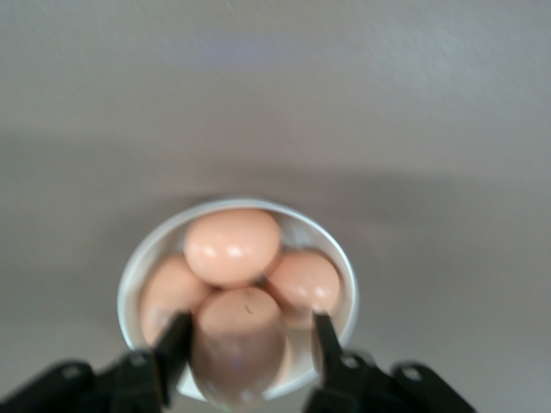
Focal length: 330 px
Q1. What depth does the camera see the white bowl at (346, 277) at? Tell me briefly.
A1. 0.176m.

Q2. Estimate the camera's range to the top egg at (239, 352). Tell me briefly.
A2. The camera is 0.131m from the top egg at (239, 352).

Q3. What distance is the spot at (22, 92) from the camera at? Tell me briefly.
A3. Estimated at 0.165m.

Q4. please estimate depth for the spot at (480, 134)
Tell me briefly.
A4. The camera is 0.202m from the spot at (480, 134).

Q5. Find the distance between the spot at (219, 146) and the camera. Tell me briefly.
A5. Approximately 0.185m.

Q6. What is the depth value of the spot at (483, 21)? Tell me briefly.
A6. The depth is 0.181m.

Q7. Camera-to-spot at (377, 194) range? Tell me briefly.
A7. About 0.206m from the camera.

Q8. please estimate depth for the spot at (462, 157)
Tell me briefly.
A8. Roughly 0.205m from the viewpoint.

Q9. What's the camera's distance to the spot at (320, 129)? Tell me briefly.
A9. 0.189m from the camera.

